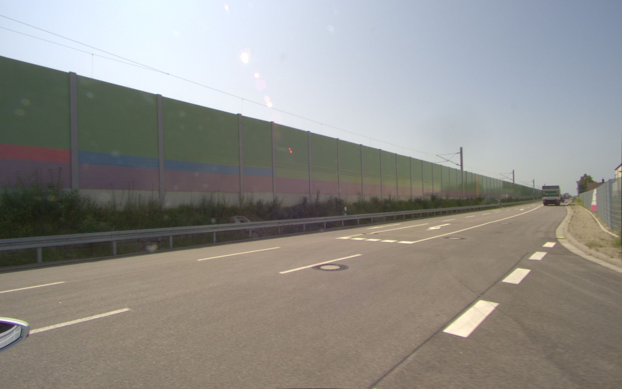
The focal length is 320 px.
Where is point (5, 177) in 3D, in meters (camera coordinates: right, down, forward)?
(-10.98, -0.80, 11.40)

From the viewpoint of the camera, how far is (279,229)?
17.3 meters

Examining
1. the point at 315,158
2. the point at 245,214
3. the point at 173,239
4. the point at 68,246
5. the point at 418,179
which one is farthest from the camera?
the point at 418,179

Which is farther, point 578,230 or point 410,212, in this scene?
point 410,212

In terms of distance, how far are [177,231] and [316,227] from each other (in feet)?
34.8

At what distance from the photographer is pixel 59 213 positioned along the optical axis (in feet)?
38.5

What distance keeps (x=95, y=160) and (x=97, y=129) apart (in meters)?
1.31

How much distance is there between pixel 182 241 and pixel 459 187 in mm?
50517

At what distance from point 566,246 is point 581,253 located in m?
1.58

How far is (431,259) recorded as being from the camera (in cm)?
829

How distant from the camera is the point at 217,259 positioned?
28.3 ft

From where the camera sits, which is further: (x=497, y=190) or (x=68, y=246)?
(x=497, y=190)

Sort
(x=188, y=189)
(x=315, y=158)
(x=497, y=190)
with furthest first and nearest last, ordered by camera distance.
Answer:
(x=497, y=190), (x=315, y=158), (x=188, y=189)

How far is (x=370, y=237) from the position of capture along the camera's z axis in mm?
13925

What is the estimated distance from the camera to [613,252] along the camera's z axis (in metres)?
8.79

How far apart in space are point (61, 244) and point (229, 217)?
8.05m

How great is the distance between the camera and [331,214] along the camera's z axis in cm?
2401

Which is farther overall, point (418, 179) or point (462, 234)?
point (418, 179)

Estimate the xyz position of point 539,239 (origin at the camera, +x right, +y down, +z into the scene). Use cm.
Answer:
(918, 151, 1281)

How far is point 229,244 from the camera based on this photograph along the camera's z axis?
1339cm

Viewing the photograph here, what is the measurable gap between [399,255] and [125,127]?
43.1 feet

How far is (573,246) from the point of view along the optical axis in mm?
10900

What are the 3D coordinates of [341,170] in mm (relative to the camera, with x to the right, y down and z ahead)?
(2584, -2510, 27402)
